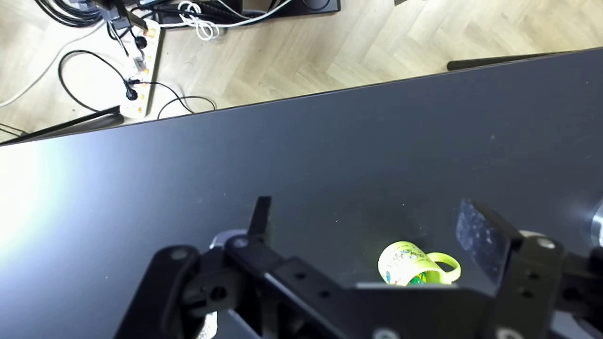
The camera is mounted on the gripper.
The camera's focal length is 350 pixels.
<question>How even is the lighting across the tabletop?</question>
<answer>It is uneven, with a bright glare washing out the left side of the tabletop.</answer>
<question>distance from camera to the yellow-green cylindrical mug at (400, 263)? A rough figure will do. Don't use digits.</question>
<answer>Five hundred sixty-seven millimetres.</answer>
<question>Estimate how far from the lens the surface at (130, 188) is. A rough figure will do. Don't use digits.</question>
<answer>Five hundred seventeen millimetres.</answer>
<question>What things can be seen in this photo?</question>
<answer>A dark table, a mug, black gripper parts, cables, a power strip and a light wood-look floor are in view.</answer>
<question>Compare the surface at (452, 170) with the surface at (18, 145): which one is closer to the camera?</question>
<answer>The surface at (18, 145).</answer>
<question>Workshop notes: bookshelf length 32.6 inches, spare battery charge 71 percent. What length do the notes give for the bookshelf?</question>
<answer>The notes give the bookshelf's length as 32.6 inches.</answer>
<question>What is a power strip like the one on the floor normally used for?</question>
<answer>Plugging in several electrical devices</answer>
